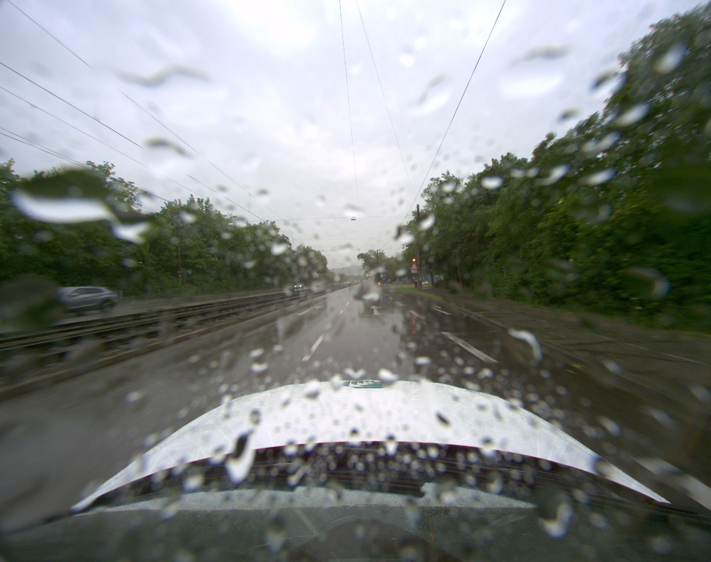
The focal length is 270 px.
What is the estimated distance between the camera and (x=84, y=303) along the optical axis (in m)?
14.9

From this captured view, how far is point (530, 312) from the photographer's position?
1137cm

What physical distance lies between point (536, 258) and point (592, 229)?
16.6 feet

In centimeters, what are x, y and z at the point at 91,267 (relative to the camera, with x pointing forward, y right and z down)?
(2308, -2336, -104)

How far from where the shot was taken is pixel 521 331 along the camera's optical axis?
7.48 meters

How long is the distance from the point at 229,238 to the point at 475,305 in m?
46.0

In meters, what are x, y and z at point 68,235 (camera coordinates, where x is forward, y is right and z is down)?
(21.36, -23.45, -3.50)

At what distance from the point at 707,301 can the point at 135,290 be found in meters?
39.8

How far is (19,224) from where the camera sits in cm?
1917

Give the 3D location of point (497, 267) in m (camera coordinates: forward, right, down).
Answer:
(19.84, 10.21, -0.87)

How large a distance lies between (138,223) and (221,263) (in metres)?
17.9

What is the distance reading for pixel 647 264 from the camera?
24.7 ft

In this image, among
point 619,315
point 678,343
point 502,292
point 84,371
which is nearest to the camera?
point 84,371

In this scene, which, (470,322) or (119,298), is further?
(119,298)

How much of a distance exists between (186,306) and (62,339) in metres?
10.3

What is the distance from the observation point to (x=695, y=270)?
20.9 feet

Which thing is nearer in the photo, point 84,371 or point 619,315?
point 84,371

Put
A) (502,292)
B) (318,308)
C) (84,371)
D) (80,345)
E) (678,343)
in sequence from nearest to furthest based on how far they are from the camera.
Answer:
(84,371), (678,343), (80,345), (318,308), (502,292)

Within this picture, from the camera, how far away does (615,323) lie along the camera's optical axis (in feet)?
27.1

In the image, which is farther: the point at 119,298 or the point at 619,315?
the point at 119,298

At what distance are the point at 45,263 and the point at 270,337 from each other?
25.2 metres

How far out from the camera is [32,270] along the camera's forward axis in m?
20.0

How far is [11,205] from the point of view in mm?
19295
